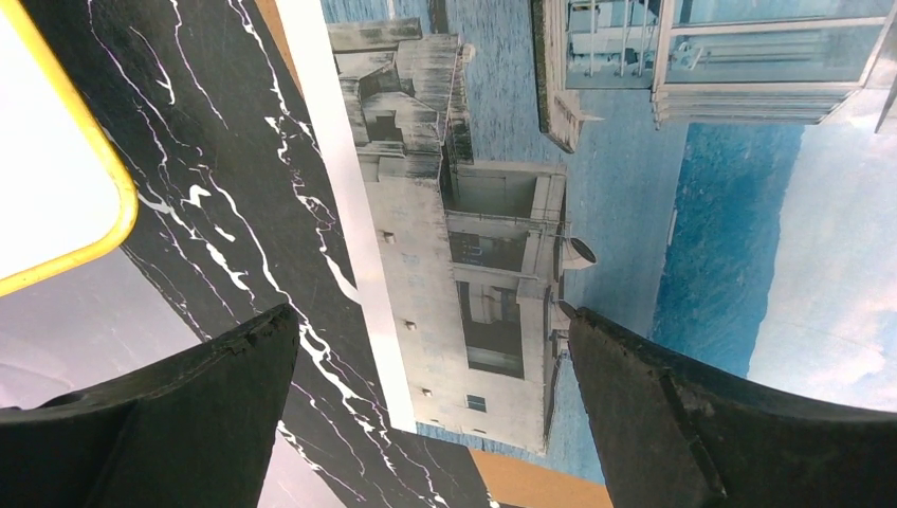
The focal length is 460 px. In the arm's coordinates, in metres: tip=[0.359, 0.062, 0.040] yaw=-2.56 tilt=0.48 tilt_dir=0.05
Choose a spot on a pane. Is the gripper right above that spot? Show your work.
Pane: pixel (817, 55)
Where the gripper would land: (453, 281)
Error right in the picture ≈ 0.075 m
Error up in the picture ≈ 0.083 m
Picture right, in the arm's axes = (cos(yaw), sin(yaw)) = (cos(-2.56), sin(-2.56)) = (-0.836, -0.549)
Picture up, in the arm's axes = (-sin(yaw), cos(yaw)) = (0.549, -0.836)
Move = error right × picture right + error up × picture up = 0.075 × (-0.836, -0.549) + 0.083 × (0.549, -0.836) = (-0.017, -0.111) m
Goal = tip + move = (0.359, 0.062) + (-0.017, -0.111) = (0.342, -0.049) m
Length of the move = √((-0.017)² + (-0.111)²) = 0.112 m
Lined up (within 0.02 m)? 0.112 ≥ 0.02, so no
